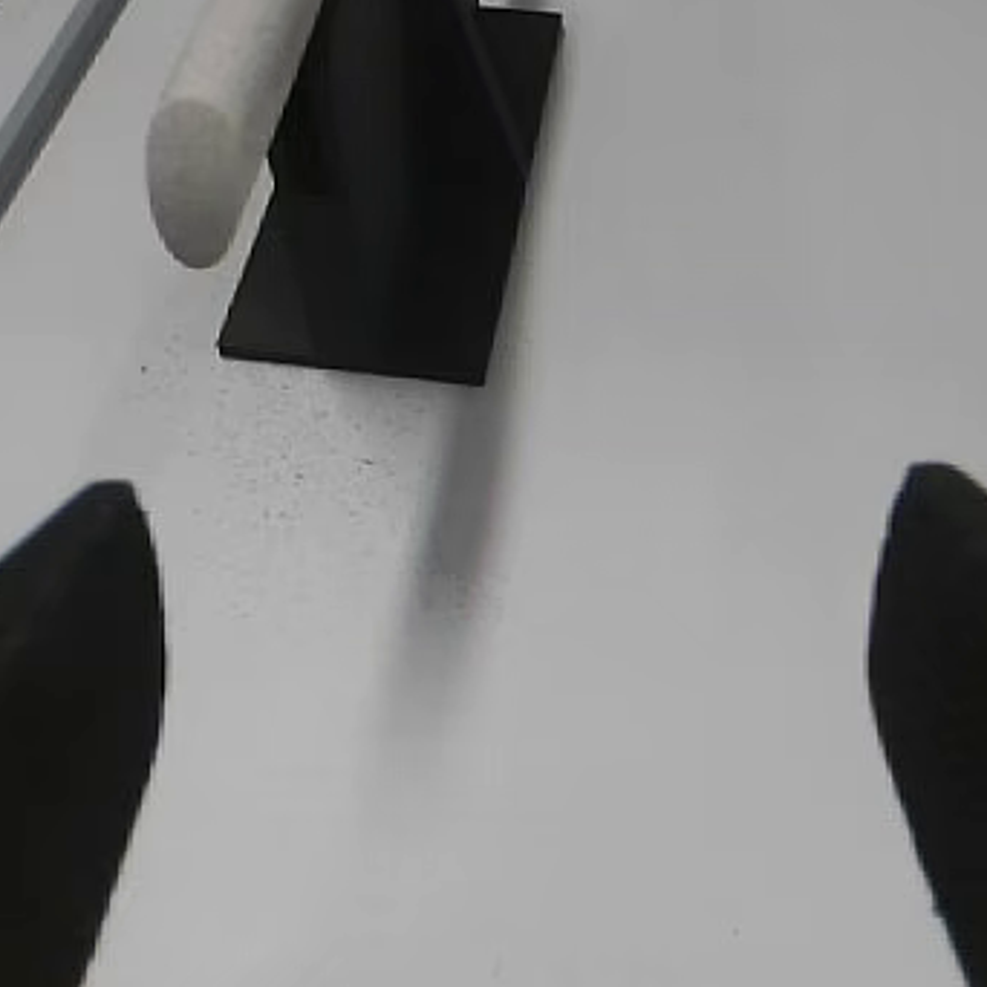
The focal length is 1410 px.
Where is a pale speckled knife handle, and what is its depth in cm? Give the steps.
Location: (235, 70)
Edge pixels: (206, 12), (303, 49)
Apparent size = √((303 - 206)² + (49 - 12)²) = 104 px
Actual size ≈ 2.1 cm
Depth = focal length · actual size / apparent size = 1410 · 2.1 / 104 = 28.5 cm
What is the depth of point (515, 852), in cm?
31.9
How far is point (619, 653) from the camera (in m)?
0.35
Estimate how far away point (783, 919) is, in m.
0.31
